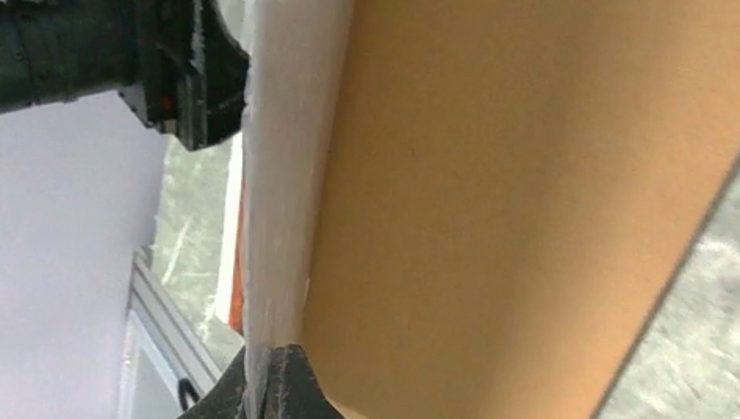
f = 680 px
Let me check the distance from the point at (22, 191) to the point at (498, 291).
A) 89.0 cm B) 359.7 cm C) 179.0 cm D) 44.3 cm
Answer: D
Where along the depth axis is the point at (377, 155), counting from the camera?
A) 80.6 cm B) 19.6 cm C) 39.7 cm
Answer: C
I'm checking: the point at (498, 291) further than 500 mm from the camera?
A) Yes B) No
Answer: B
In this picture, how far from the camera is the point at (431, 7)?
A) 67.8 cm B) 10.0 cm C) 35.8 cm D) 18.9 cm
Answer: C
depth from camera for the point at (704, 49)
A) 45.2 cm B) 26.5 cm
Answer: B
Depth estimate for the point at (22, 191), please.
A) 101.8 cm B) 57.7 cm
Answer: B
